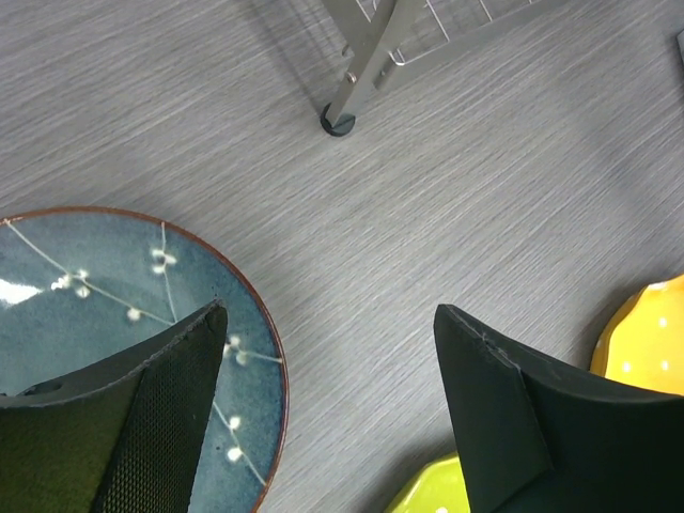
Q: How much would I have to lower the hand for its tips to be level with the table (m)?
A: 0.125
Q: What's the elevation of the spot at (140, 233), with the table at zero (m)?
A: 0.023
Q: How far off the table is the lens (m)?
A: 0.272
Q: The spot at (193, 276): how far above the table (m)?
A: 0.020
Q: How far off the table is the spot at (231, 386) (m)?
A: 0.015
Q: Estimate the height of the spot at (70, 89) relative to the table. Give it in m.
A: 0.000
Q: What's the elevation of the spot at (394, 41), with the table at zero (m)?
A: 0.096
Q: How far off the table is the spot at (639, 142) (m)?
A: 0.000
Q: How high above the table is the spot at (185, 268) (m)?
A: 0.020
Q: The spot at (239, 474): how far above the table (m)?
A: 0.022
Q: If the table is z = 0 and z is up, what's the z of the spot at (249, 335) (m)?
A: 0.023
